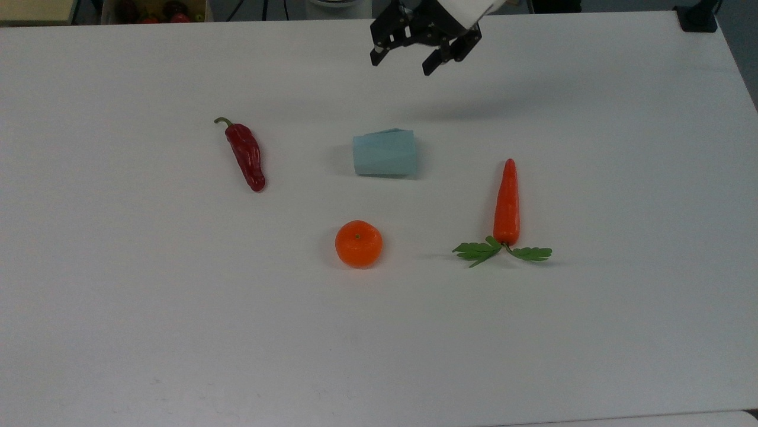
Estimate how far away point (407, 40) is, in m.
0.698
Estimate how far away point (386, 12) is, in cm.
67.7
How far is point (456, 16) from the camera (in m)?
0.586
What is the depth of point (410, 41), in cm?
70.3
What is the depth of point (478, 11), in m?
0.582
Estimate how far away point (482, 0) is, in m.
0.584
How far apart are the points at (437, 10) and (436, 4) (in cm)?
0.8
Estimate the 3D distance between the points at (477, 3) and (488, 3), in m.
0.016
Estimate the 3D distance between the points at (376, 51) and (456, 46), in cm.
12.7
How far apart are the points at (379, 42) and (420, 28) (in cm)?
5.6
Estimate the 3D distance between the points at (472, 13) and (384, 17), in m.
0.146
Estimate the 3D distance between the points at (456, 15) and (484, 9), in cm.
3.1
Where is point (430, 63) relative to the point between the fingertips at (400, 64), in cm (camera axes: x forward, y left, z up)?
0.9, -4.5, 0.5
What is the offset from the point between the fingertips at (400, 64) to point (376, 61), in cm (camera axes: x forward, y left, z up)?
-3.5, 3.5, -0.6
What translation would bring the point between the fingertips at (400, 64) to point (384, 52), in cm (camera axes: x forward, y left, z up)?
-5.2, 2.3, 0.3
